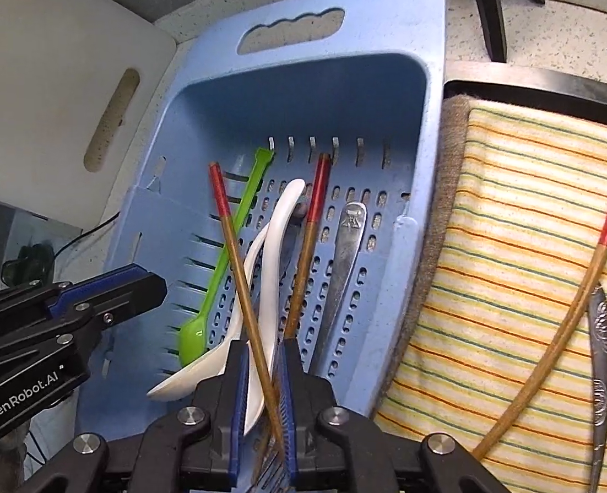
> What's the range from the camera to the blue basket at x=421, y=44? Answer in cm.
12.4 centimeters, roughly.
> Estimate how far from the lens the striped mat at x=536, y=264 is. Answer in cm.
I'd estimate 12.8 centimeters.
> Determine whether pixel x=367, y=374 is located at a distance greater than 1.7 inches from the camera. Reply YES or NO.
YES
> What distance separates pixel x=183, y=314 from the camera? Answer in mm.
Estimated at 244 millimeters.
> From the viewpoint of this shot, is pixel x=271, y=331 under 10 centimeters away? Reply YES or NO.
NO
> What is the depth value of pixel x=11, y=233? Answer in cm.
Roughly 45.7 centimeters from the viewpoint.
